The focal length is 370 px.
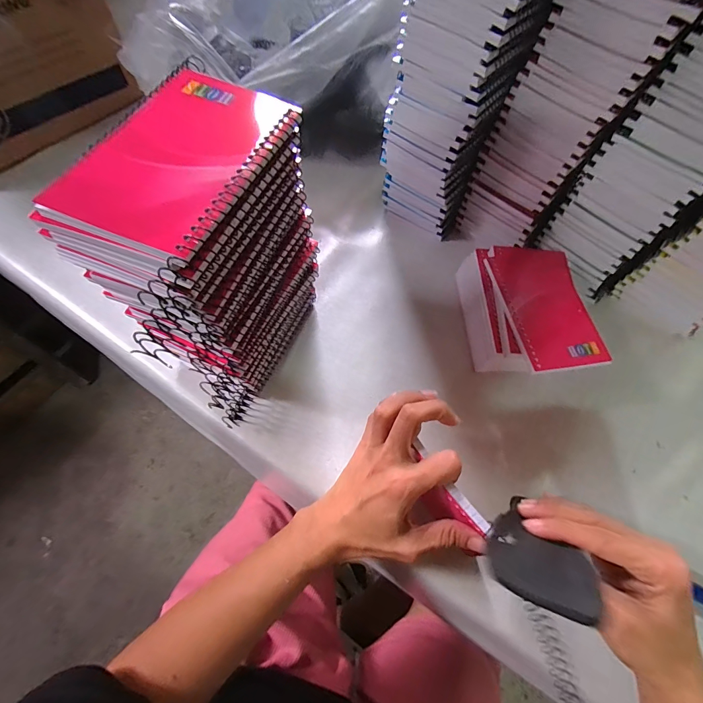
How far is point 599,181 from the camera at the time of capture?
356mm

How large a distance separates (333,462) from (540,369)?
20.5 centimetres

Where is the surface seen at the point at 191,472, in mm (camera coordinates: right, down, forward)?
(-459, 347, 1068)

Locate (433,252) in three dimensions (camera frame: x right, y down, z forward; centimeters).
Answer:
(10.4, -12.5, 47.0)

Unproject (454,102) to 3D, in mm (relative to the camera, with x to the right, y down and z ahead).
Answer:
(93, -226, 336)

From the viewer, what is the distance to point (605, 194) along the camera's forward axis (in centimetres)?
36.0

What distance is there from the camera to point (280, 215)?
0.838ft

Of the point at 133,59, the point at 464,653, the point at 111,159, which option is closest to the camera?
the point at 111,159

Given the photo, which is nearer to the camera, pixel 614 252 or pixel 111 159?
pixel 111 159

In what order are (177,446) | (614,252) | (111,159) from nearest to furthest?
(111,159) → (614,252) → (177,446)

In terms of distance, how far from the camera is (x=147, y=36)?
0.458 m

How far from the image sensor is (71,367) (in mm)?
1186

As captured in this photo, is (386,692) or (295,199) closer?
(295,199)

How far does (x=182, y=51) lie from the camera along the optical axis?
0.476m

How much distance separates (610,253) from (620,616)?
329mm

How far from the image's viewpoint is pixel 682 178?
12.23 inches

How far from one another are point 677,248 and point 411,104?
11.54 inches

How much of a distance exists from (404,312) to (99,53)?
50.2 centimetres

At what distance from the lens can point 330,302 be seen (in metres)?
0.422

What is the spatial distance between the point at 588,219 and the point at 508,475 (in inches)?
10.80

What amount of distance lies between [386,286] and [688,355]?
0.351m

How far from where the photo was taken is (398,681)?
1.315 feet

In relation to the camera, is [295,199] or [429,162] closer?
[295,199]
